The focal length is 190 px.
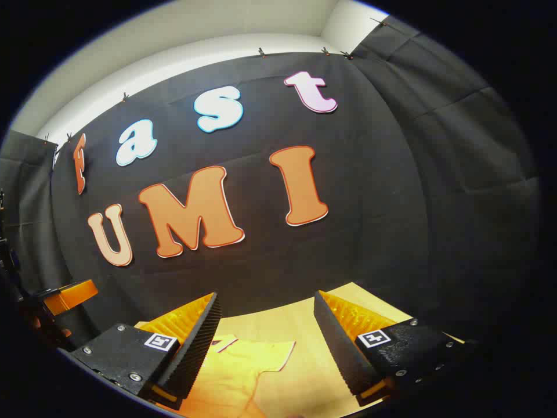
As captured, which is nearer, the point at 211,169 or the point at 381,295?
the point at 211,169

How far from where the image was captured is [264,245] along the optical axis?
25.57 inches

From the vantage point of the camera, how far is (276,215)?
25.38 inches

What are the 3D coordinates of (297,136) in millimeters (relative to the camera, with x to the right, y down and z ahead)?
(76, -302, 641)

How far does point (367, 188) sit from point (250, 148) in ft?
1.55

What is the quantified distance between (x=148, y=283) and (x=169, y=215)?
1.200ft

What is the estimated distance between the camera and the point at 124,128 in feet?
1.69

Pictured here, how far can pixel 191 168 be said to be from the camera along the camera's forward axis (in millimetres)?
592

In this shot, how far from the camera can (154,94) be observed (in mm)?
542

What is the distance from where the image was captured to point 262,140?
24.57 inches

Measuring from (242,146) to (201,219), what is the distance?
1.063 ft

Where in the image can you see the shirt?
[231,371]

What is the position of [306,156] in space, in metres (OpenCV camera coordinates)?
(0.102, -0.214, 0.643)

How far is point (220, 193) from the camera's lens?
23.93 inches

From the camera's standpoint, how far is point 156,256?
58.4 centimetres

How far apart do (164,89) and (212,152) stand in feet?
1.57

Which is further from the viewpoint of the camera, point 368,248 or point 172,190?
point 368,248

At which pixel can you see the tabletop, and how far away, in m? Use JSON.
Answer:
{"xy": [306, 325], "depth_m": 0.495}
